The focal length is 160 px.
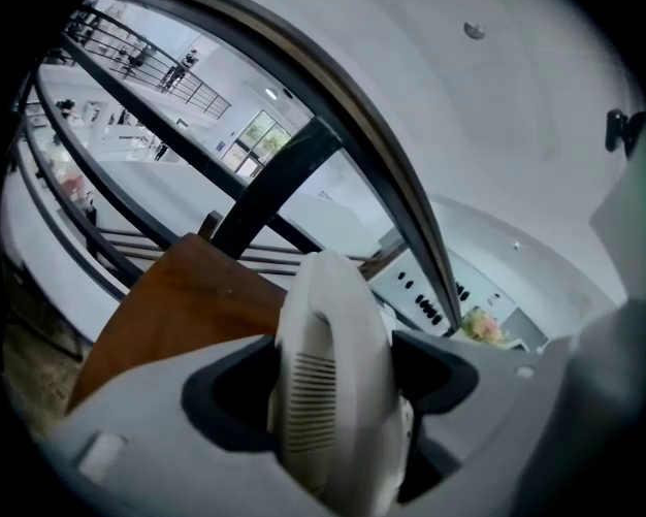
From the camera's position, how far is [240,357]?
67mm

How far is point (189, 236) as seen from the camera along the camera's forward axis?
19.4cm

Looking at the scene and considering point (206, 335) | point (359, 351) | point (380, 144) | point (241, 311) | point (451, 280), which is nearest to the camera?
point (359, 351)

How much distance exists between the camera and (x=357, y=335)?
0.09 meters

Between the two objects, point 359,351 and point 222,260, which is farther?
point 222,260

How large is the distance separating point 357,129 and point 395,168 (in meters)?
0.11

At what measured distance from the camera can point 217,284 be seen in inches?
7.40

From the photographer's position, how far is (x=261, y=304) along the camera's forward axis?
22.7 cm

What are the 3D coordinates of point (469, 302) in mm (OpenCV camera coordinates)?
(3751, 1145, 3015)

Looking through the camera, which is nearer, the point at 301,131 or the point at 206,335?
the point at 206,335

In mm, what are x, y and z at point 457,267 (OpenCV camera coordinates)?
(3845, 261, 3599)

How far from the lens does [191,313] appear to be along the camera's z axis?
0.14 m

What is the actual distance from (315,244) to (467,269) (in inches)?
198.11

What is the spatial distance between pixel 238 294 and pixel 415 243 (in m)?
0.46

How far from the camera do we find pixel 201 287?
0.17 m

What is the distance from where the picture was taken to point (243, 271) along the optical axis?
24.5 cm

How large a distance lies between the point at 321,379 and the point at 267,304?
0.577 ft

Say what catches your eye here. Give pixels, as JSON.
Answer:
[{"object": "handset", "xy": [335, 389]}]
